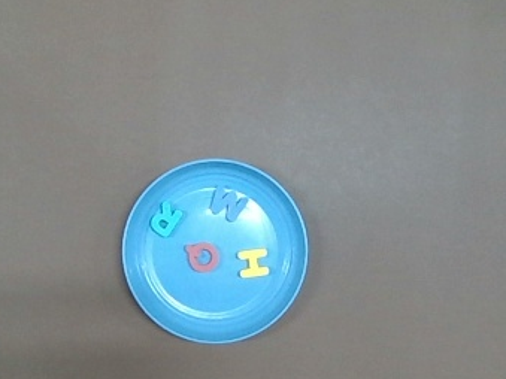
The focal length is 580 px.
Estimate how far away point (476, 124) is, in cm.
63.9
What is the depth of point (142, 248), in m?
0.625
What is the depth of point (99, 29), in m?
0.630
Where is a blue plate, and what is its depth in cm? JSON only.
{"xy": [214, 236], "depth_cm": 63.3}
